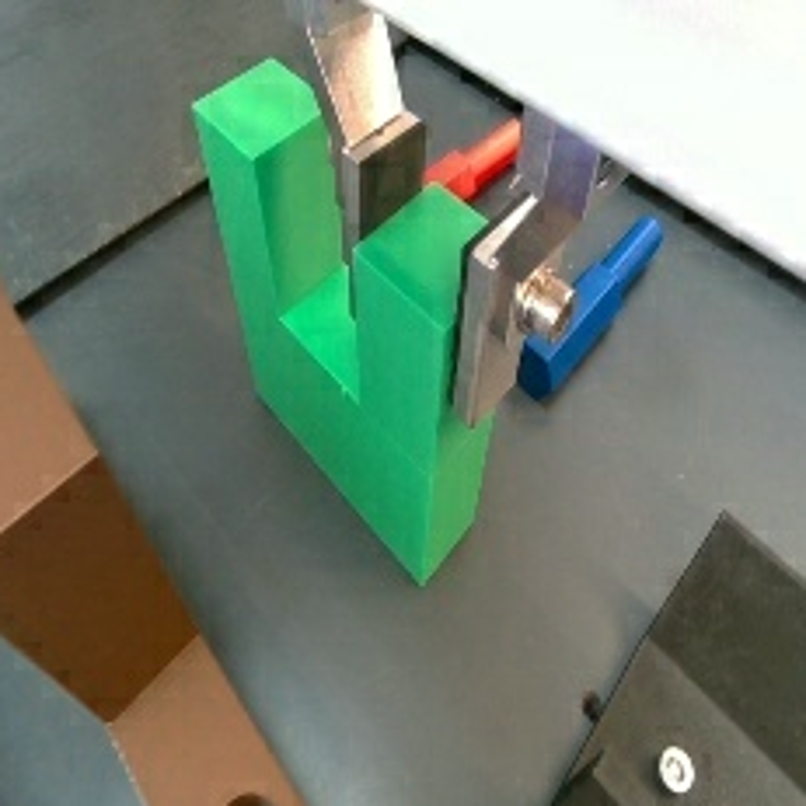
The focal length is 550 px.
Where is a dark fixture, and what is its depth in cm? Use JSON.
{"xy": [706, 717], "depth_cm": 17.6}
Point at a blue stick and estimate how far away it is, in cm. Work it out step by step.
Location: (587, 298)
Edges: (522, 390), (655, 223)
Size in the image = sqrt((655 - 522)^2 + (390 - 223)^2) = 213 px
Actual size ≈ 10.0 cm
Depth = focal length * actual size / size in the image = 550 * 10.0 / 213 = 25.8 cm
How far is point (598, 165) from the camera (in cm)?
10.5
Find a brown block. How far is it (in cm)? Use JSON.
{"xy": [64, 563], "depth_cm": 11.1}
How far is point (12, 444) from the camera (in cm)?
10.5
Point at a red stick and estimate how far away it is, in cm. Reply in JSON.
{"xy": [476, 165], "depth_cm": 28.9}
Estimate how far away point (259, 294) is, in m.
0.208
